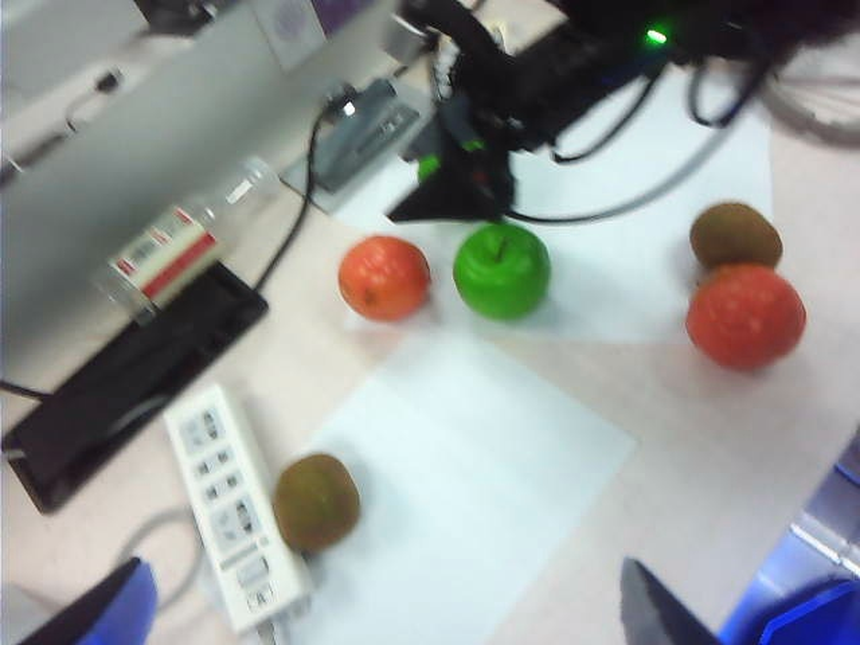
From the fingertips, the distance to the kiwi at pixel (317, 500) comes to 0.36 m.
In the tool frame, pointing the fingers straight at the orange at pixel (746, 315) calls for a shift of 0.21 m to the right and 0.12 m down.
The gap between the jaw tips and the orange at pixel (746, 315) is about 0.39 m.
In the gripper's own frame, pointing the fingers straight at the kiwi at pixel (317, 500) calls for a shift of 0.08 m to the left and 0.24 m down.
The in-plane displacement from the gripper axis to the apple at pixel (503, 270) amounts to 0.05 m to the right and 0.11 m down.
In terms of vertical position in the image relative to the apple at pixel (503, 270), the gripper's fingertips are further down.
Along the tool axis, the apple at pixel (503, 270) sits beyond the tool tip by 0.37 m.
